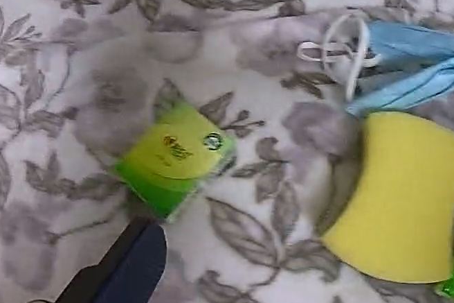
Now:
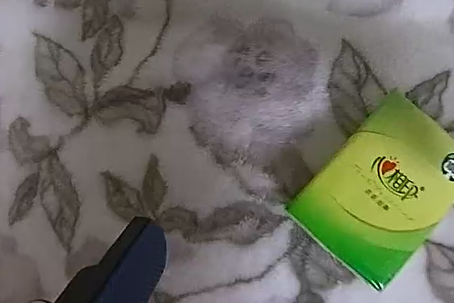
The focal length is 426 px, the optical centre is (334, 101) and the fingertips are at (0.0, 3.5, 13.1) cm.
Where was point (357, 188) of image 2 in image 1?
[152, 154]
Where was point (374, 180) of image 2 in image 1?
[162, 149]
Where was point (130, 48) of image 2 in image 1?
[46, 89]
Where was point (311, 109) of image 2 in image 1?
[142, 119]
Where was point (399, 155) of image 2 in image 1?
[178, 135]
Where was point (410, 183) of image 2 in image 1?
[183, 150]
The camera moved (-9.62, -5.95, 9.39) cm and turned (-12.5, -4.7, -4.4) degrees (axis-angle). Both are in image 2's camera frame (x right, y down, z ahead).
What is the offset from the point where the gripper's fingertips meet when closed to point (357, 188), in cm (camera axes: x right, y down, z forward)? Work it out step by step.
Match in image 1: (152, 154)
Lens distortion: too large to triangulate
Depth by eye ≈ 14.9 cm
Right of the camera = (x - centre x) × depth / focal length = (357 - 334) × 14.9 / 426 = 0.8 cm
Down from the camera = (y - centre y) × depth / focal length = (188 - 101) × 14.9 / 426 = 3.0 cm
From the fingertips = (right, down, depth) - fingertips = (0.8, 3.0, 14.9) - (0.0, 3.5, 13.1) = (0.8, -0.5, 1.8) cm
Would closing now pinch that exact spot? no
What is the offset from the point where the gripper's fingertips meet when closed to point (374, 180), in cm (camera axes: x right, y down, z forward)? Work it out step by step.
Match in image 1: (162, 149)
Lens distortion: too large to triangulate
Depth by eye ≈ 15.1 cm
Right of the camera = (x - centre x) × depth / focal length = (374 - 334) × 15.1 / 426 = 1.4 cm
Down from the camera = (y - centre y) × depth / focal length = (180 - 101) × 15.1 / 426 = 2.8 cm
From the fingertips = (right, down, depth) - fingertips = (1.4, 2.8, 15.1) - (0.0, 3.5, 13.1) = (1.4, -0.7, 2.0) cm
Would closing now pinch that exact spot? no
